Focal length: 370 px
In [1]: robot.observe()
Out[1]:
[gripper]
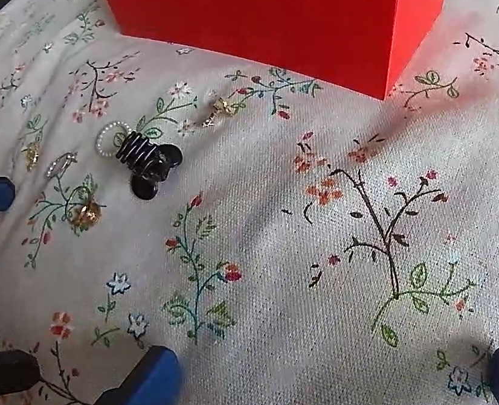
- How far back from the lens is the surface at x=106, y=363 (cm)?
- 11.5 cm.
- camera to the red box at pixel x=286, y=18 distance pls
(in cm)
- 14.0 cm.
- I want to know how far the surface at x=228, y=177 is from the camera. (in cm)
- 13.9 cm.
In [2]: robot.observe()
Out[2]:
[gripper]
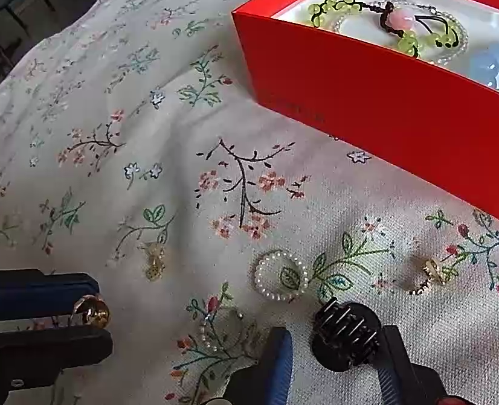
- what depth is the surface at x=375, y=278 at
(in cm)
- 12.4 cm.
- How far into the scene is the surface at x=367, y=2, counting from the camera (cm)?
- 16.7 cm.
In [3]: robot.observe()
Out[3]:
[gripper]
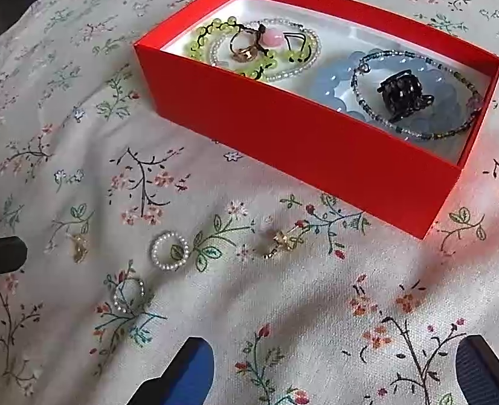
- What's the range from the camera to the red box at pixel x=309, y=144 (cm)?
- 16.3 cm.
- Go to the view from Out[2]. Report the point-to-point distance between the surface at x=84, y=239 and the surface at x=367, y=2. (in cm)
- 18.6 cm.
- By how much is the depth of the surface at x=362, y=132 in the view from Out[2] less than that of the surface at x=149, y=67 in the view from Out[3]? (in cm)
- 4.8 cm.
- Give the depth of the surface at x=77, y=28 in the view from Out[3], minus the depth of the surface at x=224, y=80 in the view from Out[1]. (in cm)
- 16.6 cm.
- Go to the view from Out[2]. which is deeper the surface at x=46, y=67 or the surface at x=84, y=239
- The surface at x=46, y=67.
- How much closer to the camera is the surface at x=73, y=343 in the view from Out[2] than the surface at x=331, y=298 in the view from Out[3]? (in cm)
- 4.3 cm.
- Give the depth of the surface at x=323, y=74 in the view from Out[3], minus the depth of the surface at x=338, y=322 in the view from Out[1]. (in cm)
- 7.5 cm.
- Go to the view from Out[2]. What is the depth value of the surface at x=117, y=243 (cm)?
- 16.9 cm.
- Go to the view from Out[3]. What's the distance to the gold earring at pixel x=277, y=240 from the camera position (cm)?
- 17.1 cm.
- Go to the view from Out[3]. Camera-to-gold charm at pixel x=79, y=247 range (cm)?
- 19.2 cm.
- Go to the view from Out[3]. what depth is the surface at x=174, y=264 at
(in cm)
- 17.7 cm.
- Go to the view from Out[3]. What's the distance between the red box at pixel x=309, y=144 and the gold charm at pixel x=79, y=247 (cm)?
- 13.5 cm.
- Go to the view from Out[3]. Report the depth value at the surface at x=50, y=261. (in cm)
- 19.0 cm.
